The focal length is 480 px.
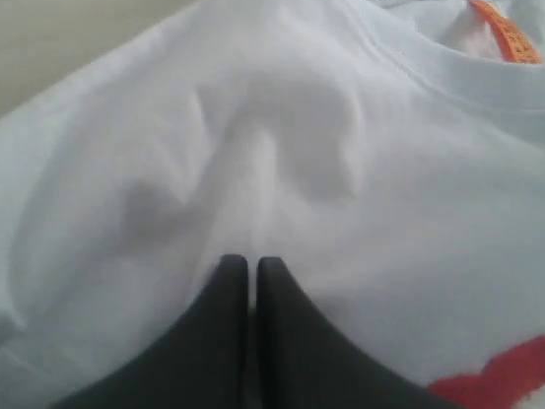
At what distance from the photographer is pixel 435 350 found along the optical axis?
136mm

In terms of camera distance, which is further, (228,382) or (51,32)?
(51,32)

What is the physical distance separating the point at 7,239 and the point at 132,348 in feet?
0.12

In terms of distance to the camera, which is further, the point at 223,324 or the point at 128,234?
the point at 128,234

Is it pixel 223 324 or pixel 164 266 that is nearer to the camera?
pixel 223 324

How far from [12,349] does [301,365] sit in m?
0.07

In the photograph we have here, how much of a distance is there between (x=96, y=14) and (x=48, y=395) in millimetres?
107

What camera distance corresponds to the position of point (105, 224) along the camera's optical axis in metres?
0.12

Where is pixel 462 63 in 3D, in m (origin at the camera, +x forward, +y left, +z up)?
(0.178, -0.069, 0.052)

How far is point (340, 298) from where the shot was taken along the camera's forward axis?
0.432 ft

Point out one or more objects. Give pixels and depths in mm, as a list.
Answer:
- collar (412, 62): 175 mm

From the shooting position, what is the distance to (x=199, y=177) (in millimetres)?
132

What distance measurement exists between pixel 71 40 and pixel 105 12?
0.02 metres

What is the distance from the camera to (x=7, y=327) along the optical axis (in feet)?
0.34

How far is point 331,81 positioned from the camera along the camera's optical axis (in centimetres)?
15.6

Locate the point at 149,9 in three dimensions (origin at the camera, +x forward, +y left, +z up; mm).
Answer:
(156, 40, 64)

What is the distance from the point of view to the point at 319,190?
14.4 centimetres

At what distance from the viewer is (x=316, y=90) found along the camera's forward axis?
6.01 inches
